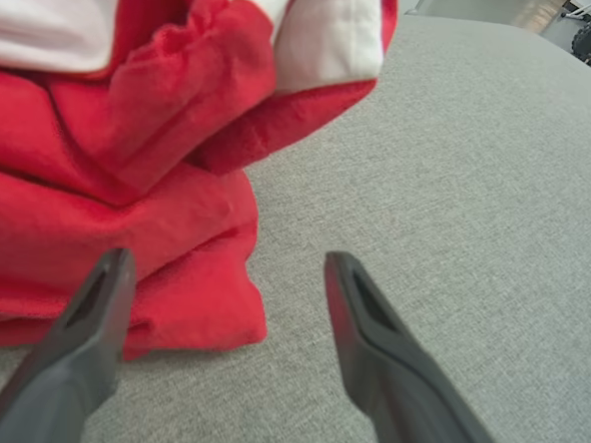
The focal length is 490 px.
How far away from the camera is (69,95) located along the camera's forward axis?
0.102 meters

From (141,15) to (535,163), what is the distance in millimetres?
333

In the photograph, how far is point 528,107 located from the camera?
0.440 meters

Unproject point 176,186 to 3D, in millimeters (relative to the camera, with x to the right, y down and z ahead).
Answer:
(-28, -8, 112)

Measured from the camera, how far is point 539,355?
0.770 feet

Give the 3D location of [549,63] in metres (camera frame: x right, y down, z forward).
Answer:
(0.264, -0.166, 0.559)

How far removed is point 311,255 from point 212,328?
77mm

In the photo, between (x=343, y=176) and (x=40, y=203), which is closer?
(x=40, y=203)

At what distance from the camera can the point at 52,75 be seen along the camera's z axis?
0.342 feet

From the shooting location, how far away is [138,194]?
4.20 inches

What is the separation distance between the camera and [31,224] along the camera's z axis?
0.095 m

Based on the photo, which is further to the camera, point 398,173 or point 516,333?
point 398,173

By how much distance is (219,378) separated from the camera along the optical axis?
0.156m

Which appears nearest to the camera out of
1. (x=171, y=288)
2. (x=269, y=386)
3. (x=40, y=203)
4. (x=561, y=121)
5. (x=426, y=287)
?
(x=40, y=203)

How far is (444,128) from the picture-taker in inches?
13.81

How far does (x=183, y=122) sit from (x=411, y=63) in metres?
0.348

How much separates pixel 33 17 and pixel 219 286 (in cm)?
8.9
